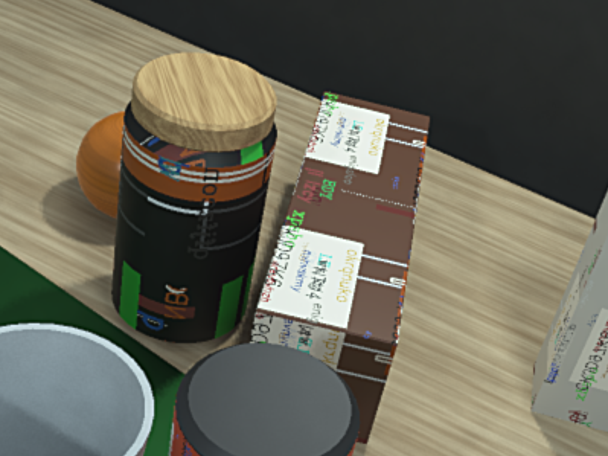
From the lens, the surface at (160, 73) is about 50.9 centimetres away.
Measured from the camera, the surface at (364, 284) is 51.7 centimetres away.
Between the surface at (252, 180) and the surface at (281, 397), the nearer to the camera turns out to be the surface at (281, 397).
